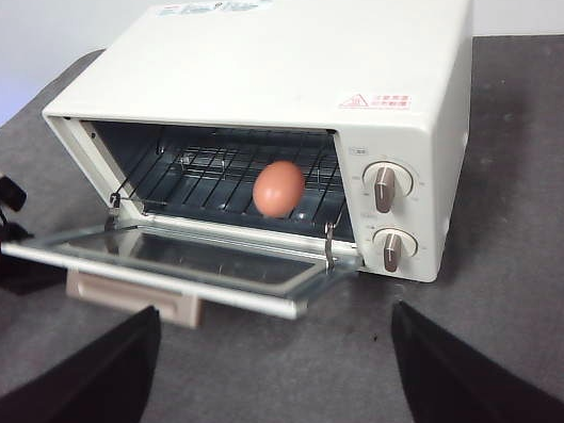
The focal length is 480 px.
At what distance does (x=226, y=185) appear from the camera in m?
0.607

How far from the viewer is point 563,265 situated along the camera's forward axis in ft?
1.451

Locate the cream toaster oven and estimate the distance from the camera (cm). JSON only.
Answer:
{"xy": [299, 57], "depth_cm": 40.4}

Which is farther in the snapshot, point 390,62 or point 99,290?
point 99,290

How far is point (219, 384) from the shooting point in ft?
1.448

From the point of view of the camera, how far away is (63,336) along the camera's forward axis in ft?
1.716

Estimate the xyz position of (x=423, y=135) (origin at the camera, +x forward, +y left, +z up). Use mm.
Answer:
(314, -92, 49)

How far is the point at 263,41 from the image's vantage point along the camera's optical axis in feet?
1.440

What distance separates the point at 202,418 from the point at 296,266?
0.514ft

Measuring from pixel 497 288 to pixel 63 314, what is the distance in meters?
0.456

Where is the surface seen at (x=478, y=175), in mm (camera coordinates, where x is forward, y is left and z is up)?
(541, -219, 41)

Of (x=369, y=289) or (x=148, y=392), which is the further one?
(x=369, y=289)

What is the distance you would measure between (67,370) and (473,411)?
0.071 metres

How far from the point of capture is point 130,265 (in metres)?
0.412

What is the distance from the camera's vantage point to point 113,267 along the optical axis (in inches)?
15.78

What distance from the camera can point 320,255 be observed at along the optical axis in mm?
470

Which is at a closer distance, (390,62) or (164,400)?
(390,62)

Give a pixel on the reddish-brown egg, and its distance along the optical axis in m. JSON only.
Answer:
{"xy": [277, 188], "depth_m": 0.418}

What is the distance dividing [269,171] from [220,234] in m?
0.124
